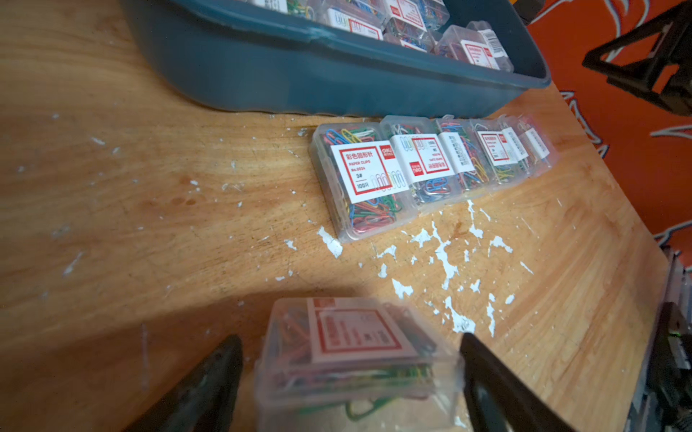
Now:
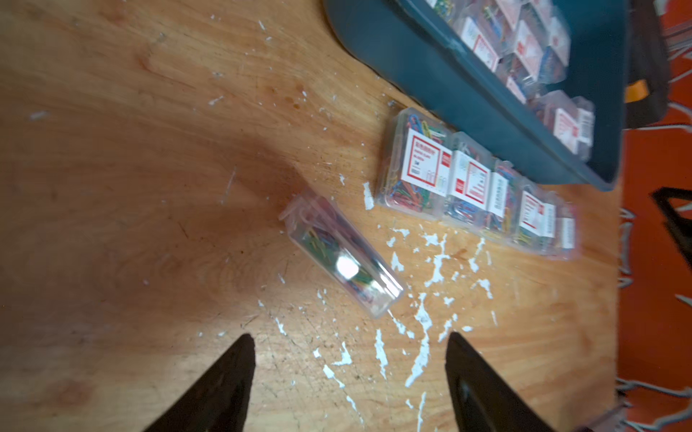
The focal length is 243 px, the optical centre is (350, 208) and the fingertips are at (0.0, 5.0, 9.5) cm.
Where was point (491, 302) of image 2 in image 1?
[514, 254]
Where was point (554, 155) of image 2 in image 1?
[482, 82]
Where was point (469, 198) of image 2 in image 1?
[432, 173]
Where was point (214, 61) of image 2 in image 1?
[48, 218]
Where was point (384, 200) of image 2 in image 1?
[348, 236]
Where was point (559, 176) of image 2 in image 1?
[498, 98]
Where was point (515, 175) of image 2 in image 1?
[461, 122]
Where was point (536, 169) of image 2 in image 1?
[475, 105]
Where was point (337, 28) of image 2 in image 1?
[194, 94]
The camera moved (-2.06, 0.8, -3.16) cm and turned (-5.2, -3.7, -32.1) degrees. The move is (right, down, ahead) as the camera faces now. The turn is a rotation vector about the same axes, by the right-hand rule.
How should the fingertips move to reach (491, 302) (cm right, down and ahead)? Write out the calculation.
In image 1: (514, 254)
Lens distortion: small, but non-square pixels can throw off triangulation
Depth by eye ≈ 25.5 cm
Right of the camera ≈ 14.8 cm
Down from the camera ≈ 9.2 cm
Offset = (right, down, depth) - fingertips = (14.8, 9.2, 25.5) - (0.0, 5.0, 9.5) = (14.8, 4.2, 16.0) cm
Is that point where the fingertips would close? no
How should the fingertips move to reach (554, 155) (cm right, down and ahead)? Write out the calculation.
In image 1: (482, 82)
Lens distortion: small, but non-square pixels can throw off triangulation
Depth by eye ≈ 19.3 cm
Right of the camera ≈ 16.3 cm
Down from the camera ≈ -4.0 cm
Offset = (right, down, depth) - fingertips = (16.3, -4.0, 19.3) - (0.0, 5.0, 9.5) = (16.3, -9.0, 9.8) cm
Is that point where the fingertips would close? no
